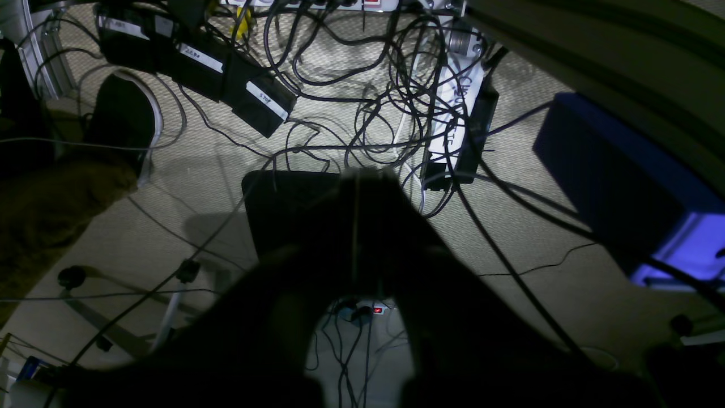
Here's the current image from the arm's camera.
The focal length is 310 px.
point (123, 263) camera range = 106.3 centimeters
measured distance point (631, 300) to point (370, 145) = 108.0 centimeters
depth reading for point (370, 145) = 72.4 centimeters
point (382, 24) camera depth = 57.2 centimeters
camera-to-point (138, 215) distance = 91.4 centimeters
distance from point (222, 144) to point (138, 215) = 40.2 centimeters
